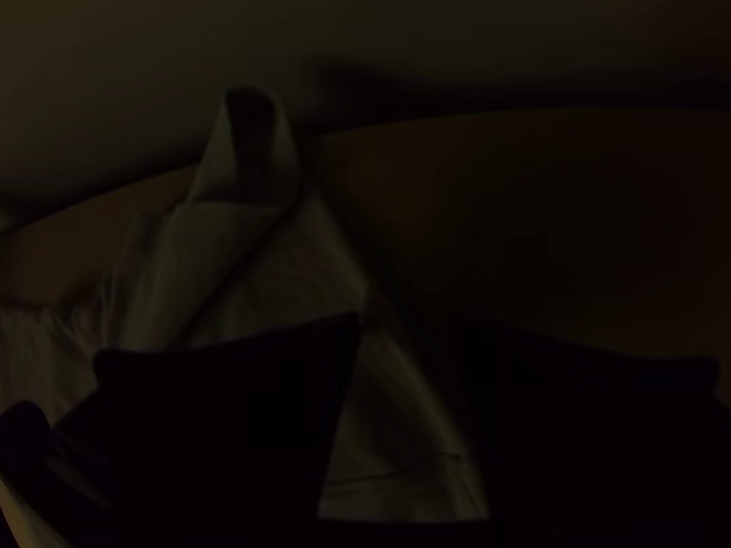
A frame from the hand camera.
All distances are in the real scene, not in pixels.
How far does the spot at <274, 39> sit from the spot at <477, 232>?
Close to 12.4 centimeters.
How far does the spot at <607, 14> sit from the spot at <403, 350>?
Close to 17.6 centimeters.
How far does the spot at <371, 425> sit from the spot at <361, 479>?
Close to 2.1 centimeters.
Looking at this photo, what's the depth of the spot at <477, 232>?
11.5 centimeters, roughly.
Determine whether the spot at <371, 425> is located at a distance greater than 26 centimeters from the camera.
No.
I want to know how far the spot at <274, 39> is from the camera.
Depth: 12.8 centimeters.
